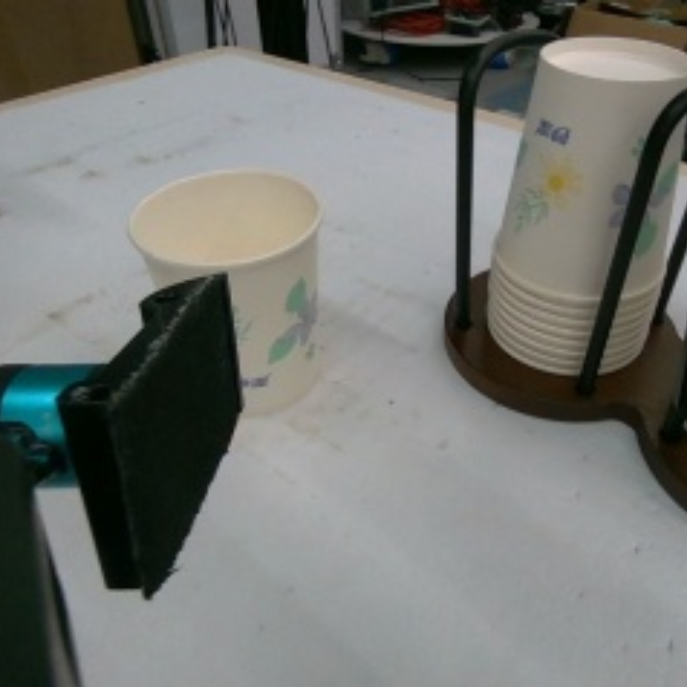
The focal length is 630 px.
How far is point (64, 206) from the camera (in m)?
0.404
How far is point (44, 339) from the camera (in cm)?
29.8
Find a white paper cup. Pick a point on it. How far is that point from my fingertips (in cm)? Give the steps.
Where the fingertips would meet: at (459, 382), depth: about 11.2 cm
White paper cup: at (229, 223), depth: about 25.9 cm
Forward = object depth - fingertip depth = 25.9 - 11.2 = 14.7 cm
Right of the fingertips: about -8.3 cm
Down from the fingertips: about -5.7 cm
Total distance = sqrt(forward^2 + right^2 + down^2) = sqrt(14.7^2 + (-8.3)^2 + (-5.7)^2) = 17.8 cm
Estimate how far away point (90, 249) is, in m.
0.362
